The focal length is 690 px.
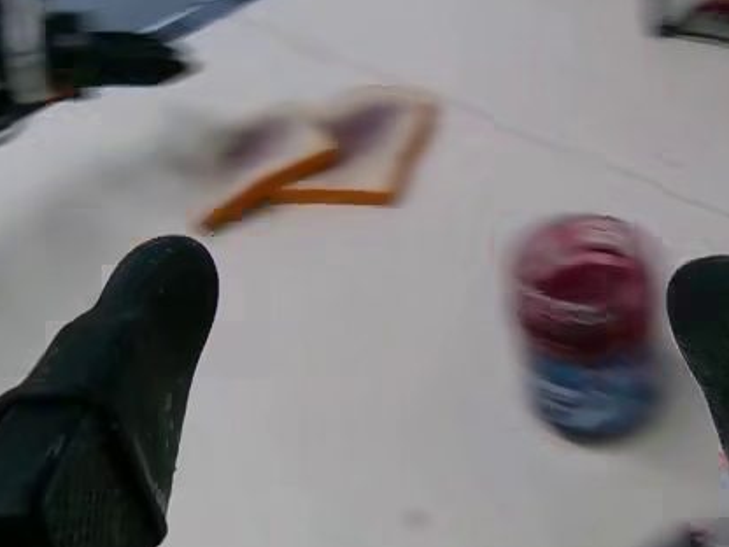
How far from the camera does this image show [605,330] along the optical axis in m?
0.259

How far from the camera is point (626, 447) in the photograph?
284mm

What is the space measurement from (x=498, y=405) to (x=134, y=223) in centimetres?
31.6

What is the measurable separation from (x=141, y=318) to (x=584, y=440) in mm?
250

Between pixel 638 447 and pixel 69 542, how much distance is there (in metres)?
0.264

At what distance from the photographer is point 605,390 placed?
0.914 feet

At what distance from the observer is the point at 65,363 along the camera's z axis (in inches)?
2.78

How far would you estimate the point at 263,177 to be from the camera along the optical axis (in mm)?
486

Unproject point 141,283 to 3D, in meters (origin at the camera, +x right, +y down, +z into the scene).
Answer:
(-0.028, 0.001, 0.088)

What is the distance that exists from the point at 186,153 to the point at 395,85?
181mm

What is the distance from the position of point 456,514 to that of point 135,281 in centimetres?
22.8

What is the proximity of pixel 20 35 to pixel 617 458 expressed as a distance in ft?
1.376

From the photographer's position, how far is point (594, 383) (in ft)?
0.904

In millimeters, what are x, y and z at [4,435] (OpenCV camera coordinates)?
(-33, 15, 64)

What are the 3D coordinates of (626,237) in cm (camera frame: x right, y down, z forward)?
(10.1, -1.4, 26.5)

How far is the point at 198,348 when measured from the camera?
100mm

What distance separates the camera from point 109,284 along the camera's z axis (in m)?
0.090

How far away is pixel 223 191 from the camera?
0.494 metres
